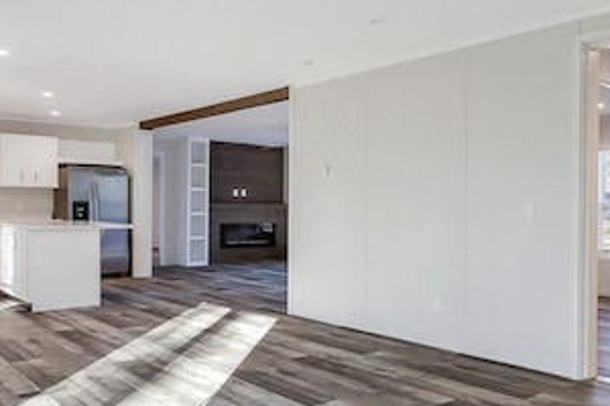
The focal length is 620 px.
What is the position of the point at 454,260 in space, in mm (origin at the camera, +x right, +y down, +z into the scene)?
(1224, 472, 4939)

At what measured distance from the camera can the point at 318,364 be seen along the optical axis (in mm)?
4772

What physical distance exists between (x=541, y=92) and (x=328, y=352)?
8.72 ft

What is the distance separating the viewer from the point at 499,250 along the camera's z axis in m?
4.56

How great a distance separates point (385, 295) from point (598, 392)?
2247 mm

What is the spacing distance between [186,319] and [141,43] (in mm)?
2841

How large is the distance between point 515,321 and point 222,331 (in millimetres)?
2832

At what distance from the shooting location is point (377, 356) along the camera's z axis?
496cm

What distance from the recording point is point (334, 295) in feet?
20.7

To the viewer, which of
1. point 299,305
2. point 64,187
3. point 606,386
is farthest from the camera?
point 64,187

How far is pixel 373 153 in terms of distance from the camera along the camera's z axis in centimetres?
576

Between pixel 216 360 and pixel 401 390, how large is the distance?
1632 mm

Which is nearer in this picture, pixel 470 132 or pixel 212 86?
pixel 470 132

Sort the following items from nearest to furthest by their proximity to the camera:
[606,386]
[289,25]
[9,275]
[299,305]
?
[606,386], [289,25], [299,305], [9,275]

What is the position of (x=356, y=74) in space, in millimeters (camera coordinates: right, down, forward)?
(521, -1236, 5966)

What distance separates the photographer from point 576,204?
3993 mm

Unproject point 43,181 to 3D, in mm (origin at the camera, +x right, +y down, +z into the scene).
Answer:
(-3810, -327, 10270)

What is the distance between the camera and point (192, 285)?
954 cm

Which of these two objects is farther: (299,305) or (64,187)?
(64,187)

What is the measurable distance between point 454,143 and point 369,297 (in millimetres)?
1767

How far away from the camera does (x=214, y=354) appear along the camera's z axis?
5.23 m

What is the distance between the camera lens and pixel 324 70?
6.13 metres
